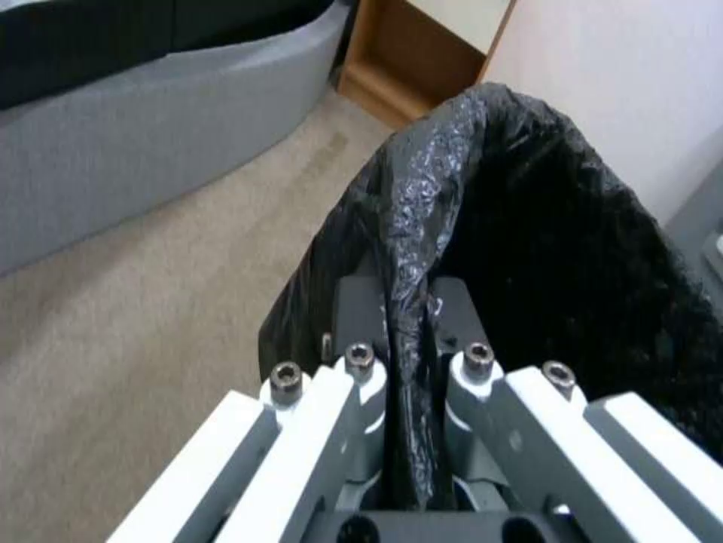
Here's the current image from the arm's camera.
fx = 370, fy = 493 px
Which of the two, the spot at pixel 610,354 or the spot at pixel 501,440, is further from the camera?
The spot at pixel 610,354.
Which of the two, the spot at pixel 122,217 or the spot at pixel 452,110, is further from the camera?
The spot at pixel 122,217.
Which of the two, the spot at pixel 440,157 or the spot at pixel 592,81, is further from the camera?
The spot at pixel 592,81.
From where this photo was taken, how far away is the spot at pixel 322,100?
111.1 cm.
